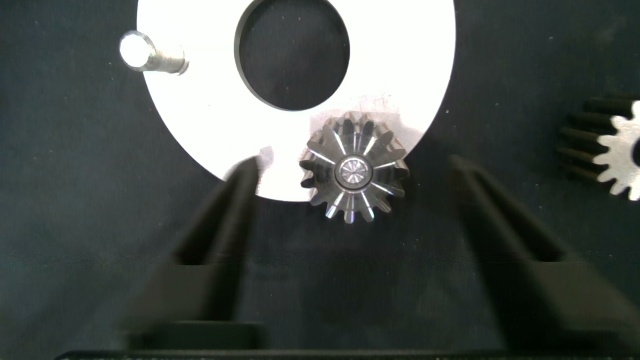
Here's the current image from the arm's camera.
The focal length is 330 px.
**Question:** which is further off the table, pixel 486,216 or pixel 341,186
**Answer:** Pixel 486,216

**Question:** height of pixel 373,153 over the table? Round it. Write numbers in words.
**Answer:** Four centimetres

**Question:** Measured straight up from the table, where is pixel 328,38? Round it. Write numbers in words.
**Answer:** Zero centimetres

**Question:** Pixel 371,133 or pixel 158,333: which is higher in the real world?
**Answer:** Pixel 158,333

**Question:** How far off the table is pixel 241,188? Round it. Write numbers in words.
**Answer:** Six centimetres

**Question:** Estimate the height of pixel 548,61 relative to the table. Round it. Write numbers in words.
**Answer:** Zero centimetres

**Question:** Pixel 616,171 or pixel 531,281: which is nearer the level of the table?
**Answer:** Pixel 616,171

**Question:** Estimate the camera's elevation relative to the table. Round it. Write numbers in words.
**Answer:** Sixteen centimetres

